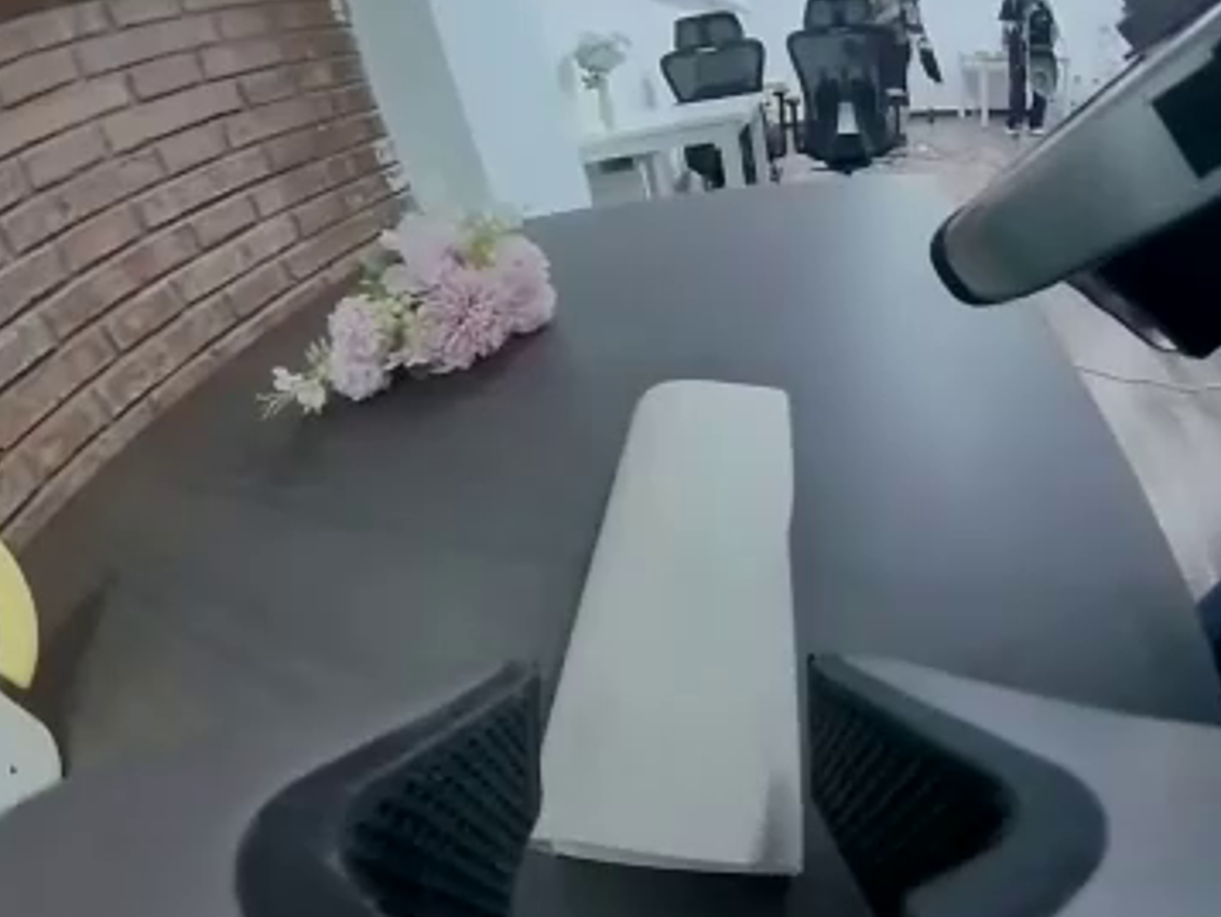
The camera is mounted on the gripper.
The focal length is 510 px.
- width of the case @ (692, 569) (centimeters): 6
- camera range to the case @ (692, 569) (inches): 5
